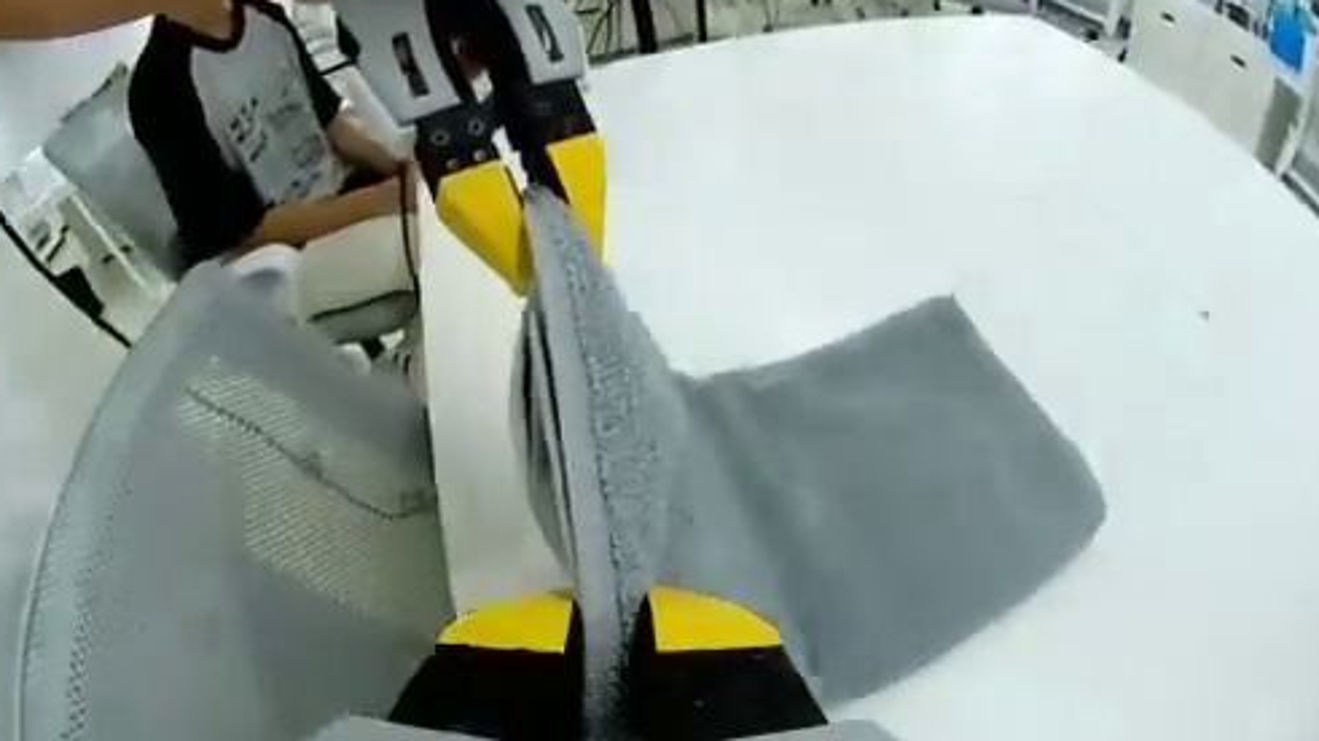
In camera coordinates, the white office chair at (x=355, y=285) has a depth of 82.2 cm.
